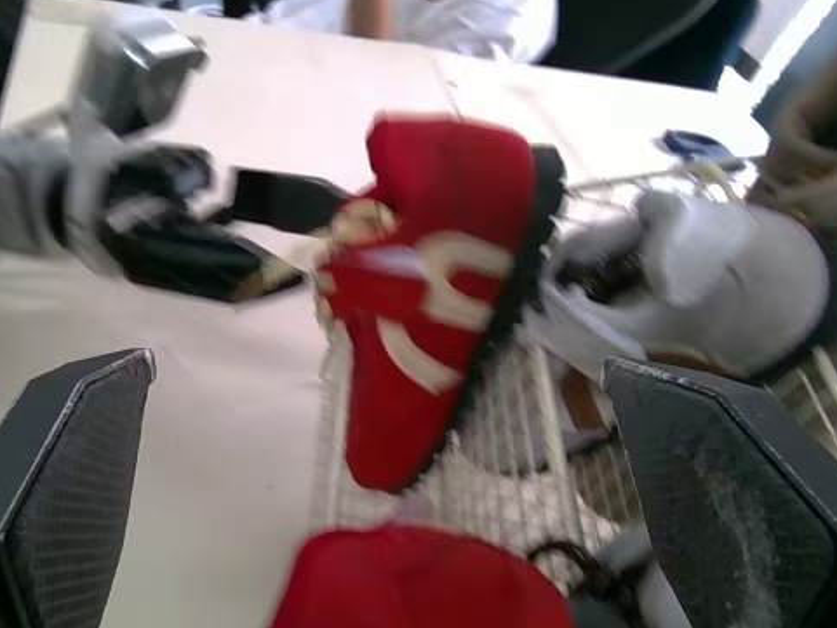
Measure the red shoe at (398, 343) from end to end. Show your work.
Physical size ~ 13.9 cm
Opposite edges: (348, 469), (486, 127)
Apparent size = sqrt((486 - 348)**2 + (469 - 127)**2) = 369 px
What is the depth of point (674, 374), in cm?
8.6
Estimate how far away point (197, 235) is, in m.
0.268
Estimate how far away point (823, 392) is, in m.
0.202
